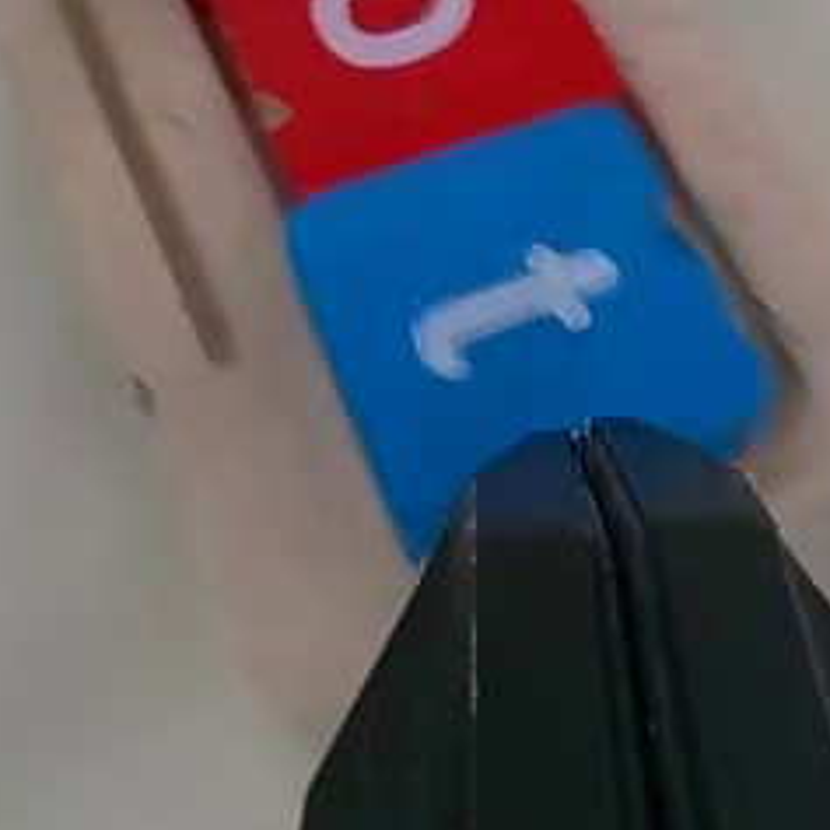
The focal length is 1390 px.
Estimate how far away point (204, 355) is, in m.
0.111
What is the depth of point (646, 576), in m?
0.071
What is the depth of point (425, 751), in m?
0.064
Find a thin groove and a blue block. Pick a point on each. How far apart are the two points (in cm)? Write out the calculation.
Thin groove: pixel (201, 306), depth ≈ 11.3 cm
Blue block: pixel (506, 288), depth ≈ 10.5 cm
Difference in the image plane ≈ 2.5 cm
Depth difference = 11.3 - 10.5 = 0.8 cm
Total distance = √(difference in the image plane² + depth difference²) = √(2.5² + 0.8²) = 2.6 cm
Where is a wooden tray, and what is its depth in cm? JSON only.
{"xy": [162, 187], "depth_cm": 11.9}
